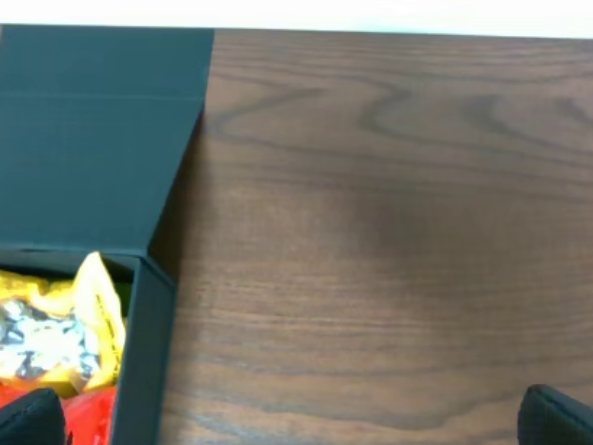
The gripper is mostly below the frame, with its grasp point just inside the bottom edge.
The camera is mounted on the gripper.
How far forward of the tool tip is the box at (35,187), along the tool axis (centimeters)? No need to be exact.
Around 24 centimeters to go.
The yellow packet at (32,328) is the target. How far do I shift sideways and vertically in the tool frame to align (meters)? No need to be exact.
You'd move 0.16 meters left and 0.10 meters down.
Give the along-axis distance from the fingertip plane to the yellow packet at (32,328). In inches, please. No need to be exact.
Around 7 inches forward.
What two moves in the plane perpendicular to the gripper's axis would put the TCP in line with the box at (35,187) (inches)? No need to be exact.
The gripper should go 7 inches left and 1 inch down.
